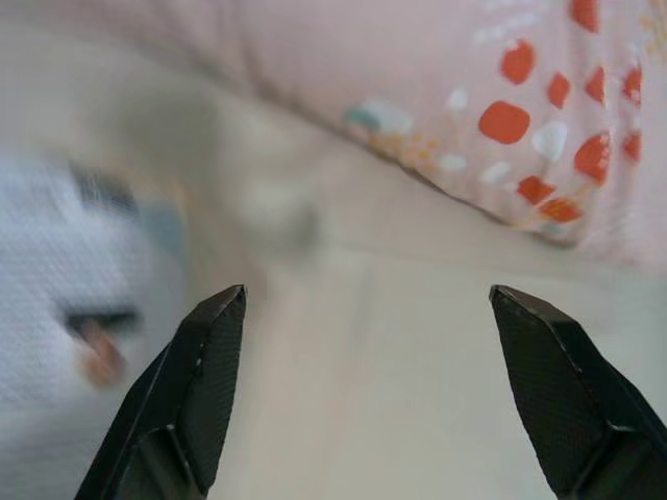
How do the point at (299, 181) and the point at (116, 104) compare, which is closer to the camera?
The closer one is the point at (116, 104).
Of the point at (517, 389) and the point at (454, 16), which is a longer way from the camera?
The point at (454, 16) is the more distant one.
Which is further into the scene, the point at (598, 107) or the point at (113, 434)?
The point at (598, 107), it's more distant.
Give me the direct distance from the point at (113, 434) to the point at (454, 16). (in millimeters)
Looks like 193 millimeters.
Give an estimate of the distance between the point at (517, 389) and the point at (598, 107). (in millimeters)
It's about 189 millimeters.
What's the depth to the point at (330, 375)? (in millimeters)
233 millimeters, roughly.
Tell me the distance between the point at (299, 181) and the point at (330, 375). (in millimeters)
Roughly 111 millimeters.
